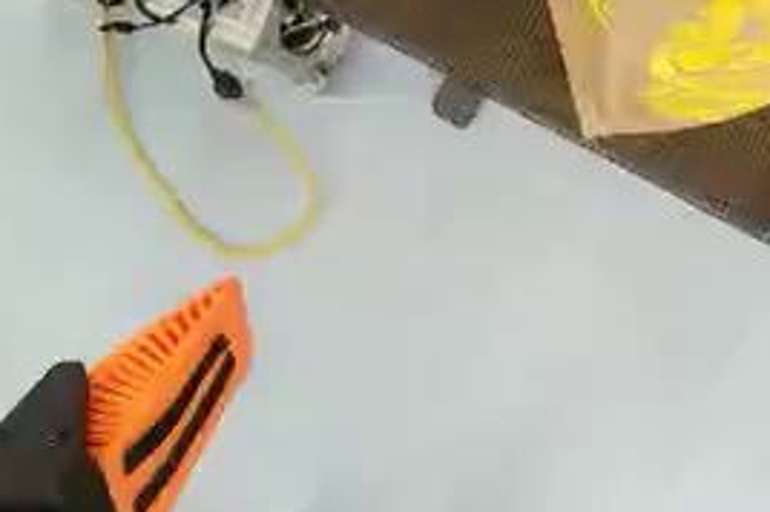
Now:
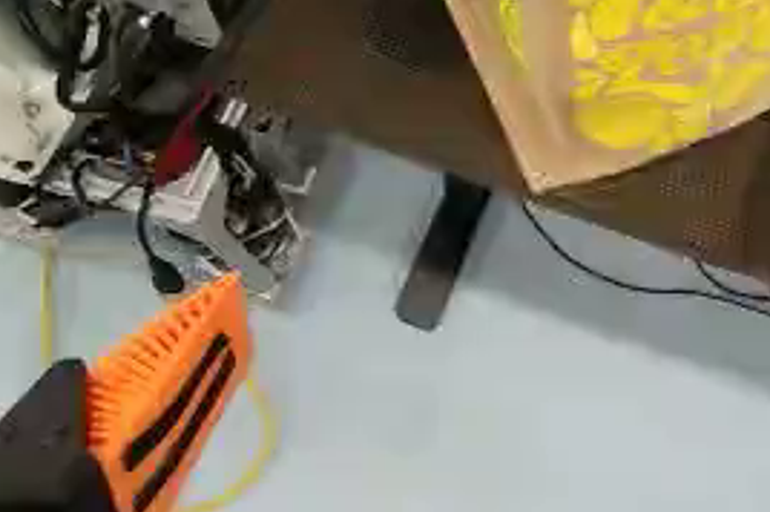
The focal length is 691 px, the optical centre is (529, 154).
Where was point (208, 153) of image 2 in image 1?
out of view
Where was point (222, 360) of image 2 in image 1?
on the gripper
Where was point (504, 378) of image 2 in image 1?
[525, 181]
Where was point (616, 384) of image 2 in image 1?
[626, 199]
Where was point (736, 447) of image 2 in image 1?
[721, 267]
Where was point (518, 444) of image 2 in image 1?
[531, 238]
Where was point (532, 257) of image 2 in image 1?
hidden
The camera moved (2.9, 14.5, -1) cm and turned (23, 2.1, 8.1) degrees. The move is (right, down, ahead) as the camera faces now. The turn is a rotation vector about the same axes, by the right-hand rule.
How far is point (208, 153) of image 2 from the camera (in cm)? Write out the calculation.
Match in image 1: out of view, so can't triangulate
Depth ≈ 71.2 cm
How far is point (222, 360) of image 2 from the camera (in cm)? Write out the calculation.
Match in image 1: it moves with the camera, so can't triangulate
Depth ≈ 16.3 cm
